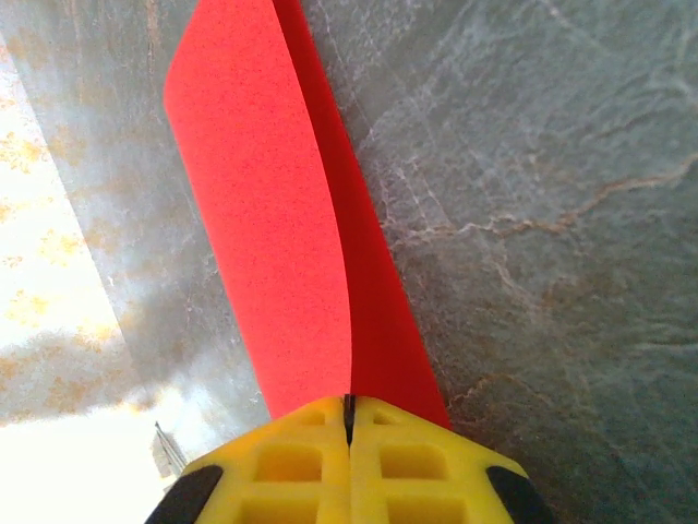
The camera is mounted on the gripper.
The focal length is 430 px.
> what is distance of the spot at pixel (431, 163) to the camera
72 millimeters
> what depth is the spot at pixel (108, 73) at
211 millimeters
> Using depth, how far is the spot at pixel (269, 241) from the spot at pixel (108, 73)?
158 millimeters
